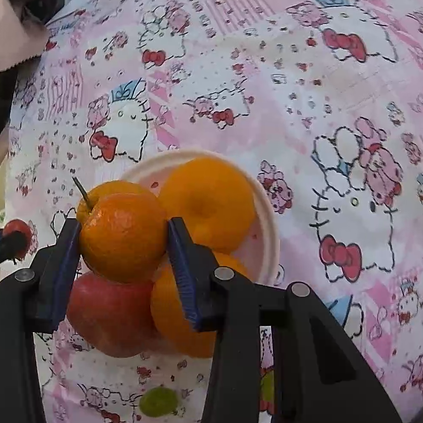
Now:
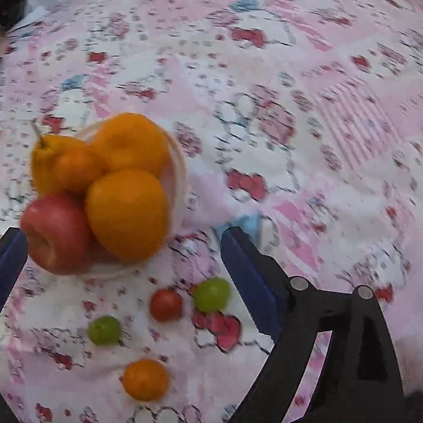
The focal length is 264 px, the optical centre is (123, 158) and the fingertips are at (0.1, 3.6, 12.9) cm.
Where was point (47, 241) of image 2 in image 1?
[98, 327]
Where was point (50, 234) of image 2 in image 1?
[101, 321]
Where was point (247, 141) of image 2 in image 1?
[348, 198]
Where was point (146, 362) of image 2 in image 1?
out of view
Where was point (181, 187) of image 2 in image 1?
[267, 260]
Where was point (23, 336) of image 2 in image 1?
[69, 387]
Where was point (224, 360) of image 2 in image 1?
out of view
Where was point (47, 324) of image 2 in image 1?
[96, 382]
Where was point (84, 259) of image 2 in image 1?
[142, 342]
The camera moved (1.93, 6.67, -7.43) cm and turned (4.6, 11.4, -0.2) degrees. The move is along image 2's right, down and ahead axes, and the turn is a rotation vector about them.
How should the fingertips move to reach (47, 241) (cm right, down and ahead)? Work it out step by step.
Same point in image 1: (98, 327)
Lens distortion: too large to triangulate
Depth ≈ 22.6 cm
Right of the camera ≈ -7.0 cm
Down from the camera ≈ 7.6 cm
Offset = (right, down, depth) - fingertips = (-7.0, 7.6, 22.6) - (0.1, 3.6, 12.9) = (-7.1, 4.0, 9.7) cm
Between the fingers? no
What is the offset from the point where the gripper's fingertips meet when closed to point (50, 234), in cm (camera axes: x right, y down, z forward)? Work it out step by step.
Same point in image 1: (101, 321)
Lens distortion: too large to triangulate
Depth ≈ 21.7 cm
Right of the camera ≈ -6.4 cm
Down from the camera ≈ 6.6 cm
Offset = (right, down, depth) - fingertips = (-6.4, 6.6, 21.7) - (0.1, 3.6, 12.9) = (-6.5, 3.0, 8.8) cm
Between the fingers? no
